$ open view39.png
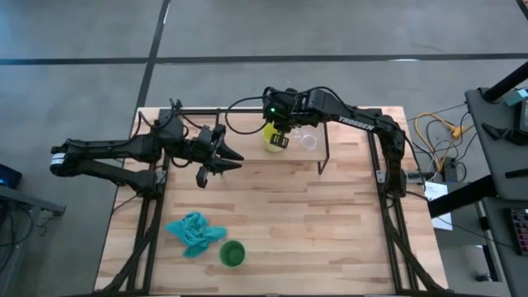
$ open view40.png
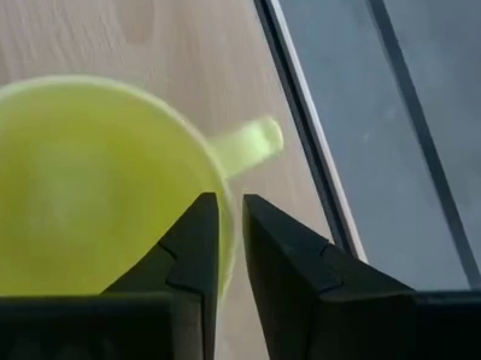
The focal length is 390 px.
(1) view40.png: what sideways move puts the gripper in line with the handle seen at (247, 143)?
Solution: Right by 0.6 inches
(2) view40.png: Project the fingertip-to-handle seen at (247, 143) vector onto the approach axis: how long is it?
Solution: 4.3 inches
